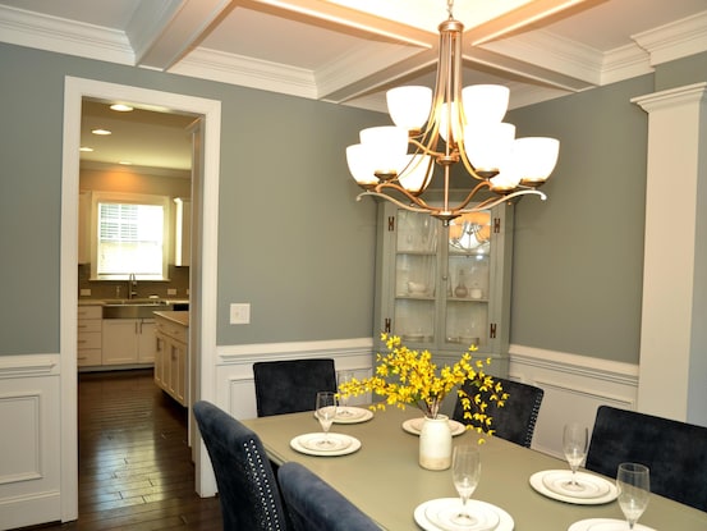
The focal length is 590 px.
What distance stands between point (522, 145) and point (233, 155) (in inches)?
78.0

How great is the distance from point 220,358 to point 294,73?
180 cm

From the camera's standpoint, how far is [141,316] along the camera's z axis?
7421 mm

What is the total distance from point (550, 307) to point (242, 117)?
2.22m

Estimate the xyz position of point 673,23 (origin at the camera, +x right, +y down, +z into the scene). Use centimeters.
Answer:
(155, -118, 290)

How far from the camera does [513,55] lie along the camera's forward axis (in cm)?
297

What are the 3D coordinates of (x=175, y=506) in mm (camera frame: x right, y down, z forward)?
(-1028, 1389, 3410)

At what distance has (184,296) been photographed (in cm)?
842

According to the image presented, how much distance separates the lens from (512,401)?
263cm

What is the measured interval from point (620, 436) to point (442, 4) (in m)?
1.93

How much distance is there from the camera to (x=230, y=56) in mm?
3427

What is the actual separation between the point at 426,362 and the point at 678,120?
1979 millimetres

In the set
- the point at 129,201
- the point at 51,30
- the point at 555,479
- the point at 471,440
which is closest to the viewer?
the point at 555,479

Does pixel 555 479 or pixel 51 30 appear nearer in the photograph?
pixel 555 479

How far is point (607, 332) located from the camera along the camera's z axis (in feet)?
11.1

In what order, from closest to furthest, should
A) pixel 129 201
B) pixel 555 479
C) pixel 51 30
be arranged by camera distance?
pixel 555 479 → pixel 51 30 → pixel 129 201

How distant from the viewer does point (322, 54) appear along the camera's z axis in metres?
3.40

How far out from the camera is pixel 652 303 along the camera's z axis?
3066 millimetres

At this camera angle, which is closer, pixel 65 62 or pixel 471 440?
pixel 471 440

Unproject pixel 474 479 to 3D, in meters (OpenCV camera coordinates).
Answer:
(0.32, 0.56, 1.56)

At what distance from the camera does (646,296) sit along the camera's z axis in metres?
3.09

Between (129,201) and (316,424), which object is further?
(129,201)

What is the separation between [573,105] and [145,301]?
20.2 feet
